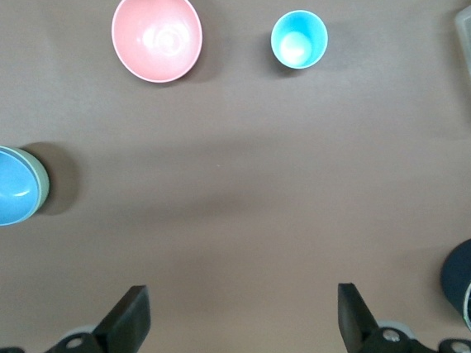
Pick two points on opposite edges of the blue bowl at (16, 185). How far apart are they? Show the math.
Physical span ≈ 11.6 cm
Edges: (24, 150), (24, 220)
Span in pixels = 220 - 150 = 70 px
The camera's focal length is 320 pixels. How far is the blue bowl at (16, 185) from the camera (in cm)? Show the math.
Distance = focal length × physical span / span in pixels = 320 × 11.6 / 70 = 53.0 cm
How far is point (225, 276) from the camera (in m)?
0.607
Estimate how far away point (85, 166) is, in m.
0.569
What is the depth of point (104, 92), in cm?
54.0
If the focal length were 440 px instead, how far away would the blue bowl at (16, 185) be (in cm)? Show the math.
Distance = focal length × physical span / span in pixels = 440 × 11.6 / 70 = 72.9 cm
